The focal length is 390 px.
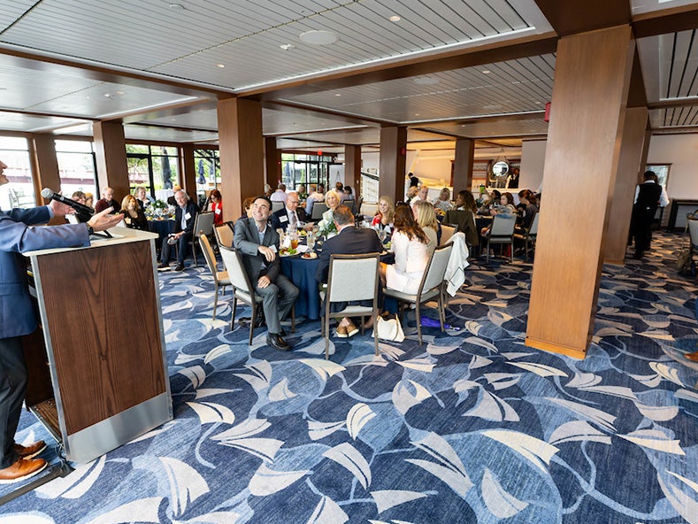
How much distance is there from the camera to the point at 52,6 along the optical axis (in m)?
3.45

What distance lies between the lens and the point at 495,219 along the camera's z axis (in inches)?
271

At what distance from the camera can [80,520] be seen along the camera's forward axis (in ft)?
6.32

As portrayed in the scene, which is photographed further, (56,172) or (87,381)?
(56,172)

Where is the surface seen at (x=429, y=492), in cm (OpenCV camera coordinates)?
(43, 122, 205)

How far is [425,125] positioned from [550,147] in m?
7.38

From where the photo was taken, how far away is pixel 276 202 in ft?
29.7

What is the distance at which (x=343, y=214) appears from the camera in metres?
3.81

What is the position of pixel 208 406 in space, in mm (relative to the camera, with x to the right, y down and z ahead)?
(-1002, 1037, 2856)

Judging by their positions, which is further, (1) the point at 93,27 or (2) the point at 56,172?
(2) the point at 56,172

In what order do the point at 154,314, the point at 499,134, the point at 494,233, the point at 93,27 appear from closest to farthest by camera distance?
the point at 154,314 < the point at 93,27 < the point at 494,233 < the point at 499,134

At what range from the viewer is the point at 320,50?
4482 millimetres

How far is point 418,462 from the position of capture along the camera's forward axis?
7.46 ft

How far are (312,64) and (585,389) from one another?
184 inches

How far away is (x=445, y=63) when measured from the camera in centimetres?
449

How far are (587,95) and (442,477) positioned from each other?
3.14 meters

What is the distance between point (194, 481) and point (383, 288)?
2.41 metres

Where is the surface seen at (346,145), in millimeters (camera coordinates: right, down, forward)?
(-80, -4965, 16969)

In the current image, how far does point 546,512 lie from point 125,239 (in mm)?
2665

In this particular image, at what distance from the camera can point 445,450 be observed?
2367mm

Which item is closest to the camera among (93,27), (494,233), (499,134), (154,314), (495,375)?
(154,314)

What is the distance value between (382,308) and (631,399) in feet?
7.39
